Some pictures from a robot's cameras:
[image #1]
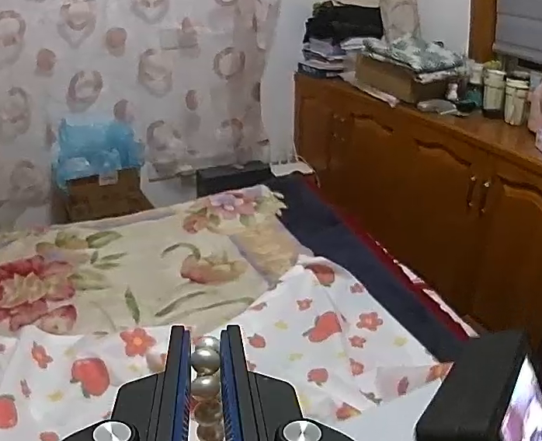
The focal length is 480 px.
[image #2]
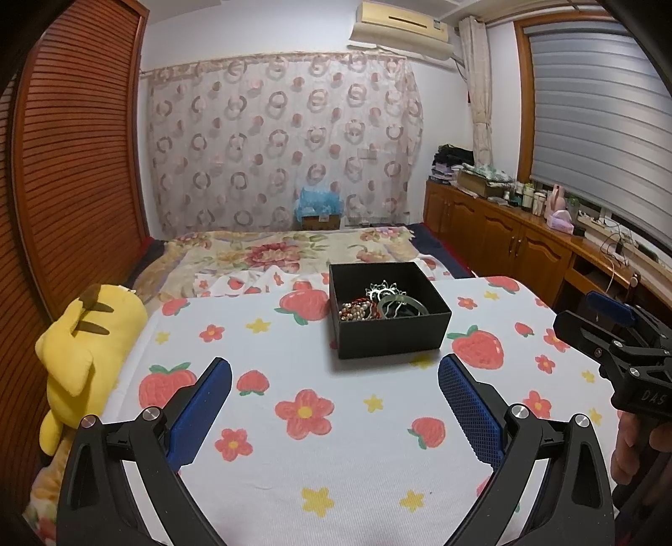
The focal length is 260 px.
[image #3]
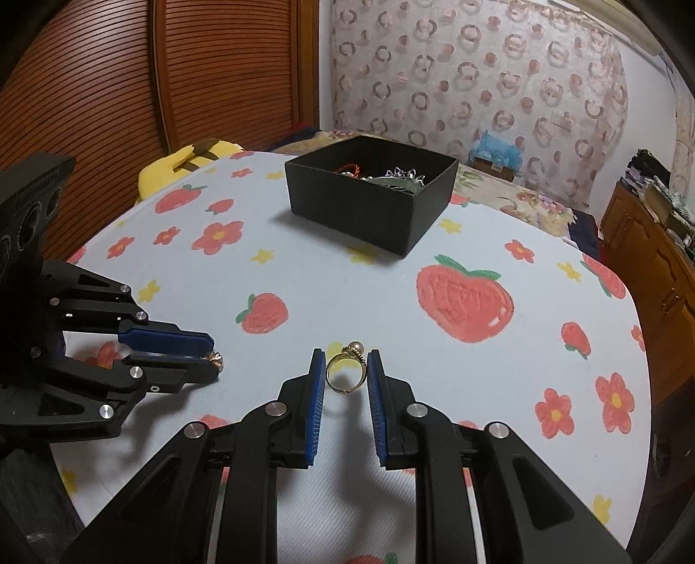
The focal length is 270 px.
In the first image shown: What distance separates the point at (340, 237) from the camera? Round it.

1.3 meters

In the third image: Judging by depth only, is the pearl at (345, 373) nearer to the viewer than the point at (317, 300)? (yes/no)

yes

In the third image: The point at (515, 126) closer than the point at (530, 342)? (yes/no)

no

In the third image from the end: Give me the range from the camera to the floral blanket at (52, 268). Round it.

1.1 meters

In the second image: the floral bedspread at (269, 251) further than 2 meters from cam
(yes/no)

no

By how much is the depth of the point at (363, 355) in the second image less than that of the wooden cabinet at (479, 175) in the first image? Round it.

1.2 meters

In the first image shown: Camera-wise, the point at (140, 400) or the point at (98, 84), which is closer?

the point at (140, 400)

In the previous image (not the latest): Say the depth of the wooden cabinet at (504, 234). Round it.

1.3 meters

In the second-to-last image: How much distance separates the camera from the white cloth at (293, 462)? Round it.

0.2 meters

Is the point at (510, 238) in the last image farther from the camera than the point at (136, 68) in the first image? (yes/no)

no

